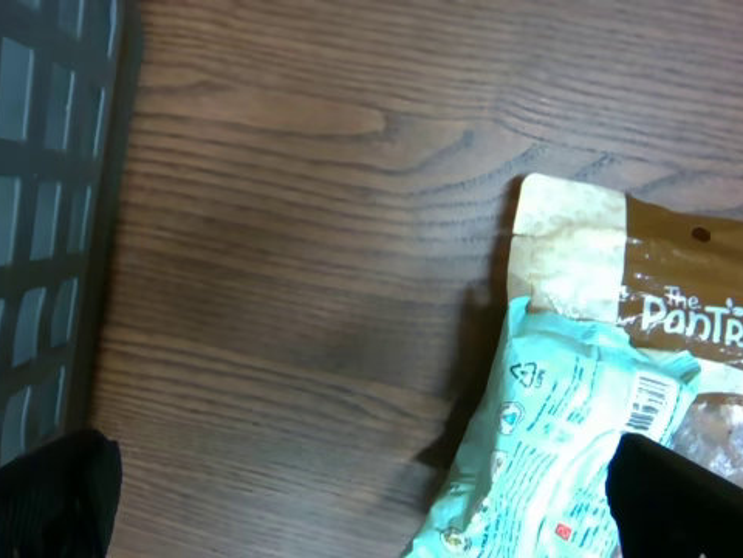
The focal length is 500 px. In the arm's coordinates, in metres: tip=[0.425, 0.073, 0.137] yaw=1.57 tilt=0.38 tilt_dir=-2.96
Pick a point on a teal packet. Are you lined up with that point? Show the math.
Teal packet: pixel (579, 389)
Where the gripper would land: (371, 326)
Error right in the picture ≈ 0.077 m
Error up in the picture ≈ -0.012 m
Picture right, in the arm's axes = (cos(yaw), sin(yaw)) = (cos(1.57), sin(1.57)) = (0.001, 1.000)
Picture up, in the arm's axes = (-sin(yaw), cos(yaw)) = (-1.000, 0.001)
Move = error right × picture right + error up × picture up = 0.077 × (0.001, 1.000) + (-0.012) × (-1.000, 0.001) = (0.012, 0.077) m
New position = tip + move = (0.425, 0.073) + (0.012, 0.077) = (0.437, 0.150) m
Distance to move = √(0.012² + 0.077²) = 0.078 m
Lined up (within 0.02 m)? 0.078 ≥ 0.02, so no
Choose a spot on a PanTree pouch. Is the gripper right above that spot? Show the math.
PanTree pouch: pixel (720, 289)
Where the gripper would land: (371, 326)
Error right in the picture ≈ 0.138 m
Error up in the picture ≈ 0.023 m
Picture right, in the arm's axes = (cos(yaw), sin(yaw)) = (cos(1.57), sin(1.57)) = (0.001, 1.000)
Picture up, in the arm's axes = (-sin(yaw), cos(yaw)) = (-1.000, 0.001)
Move = error right × picture right + error up × picture up = 0.138 × (0.001, 1.000) + 0.023 × (-1.000, 0.001) = (-0.023, 0.138) m
New position = tip + move = (0.425, 0.073) + (-0.023, 0.138) = (0.402, 0.211) m
Distance to move = √((-0.023)² + 0.138²) = 0.140 m
Lined up (within 0.02 m)? 0.140 ≥ 0.02, so no
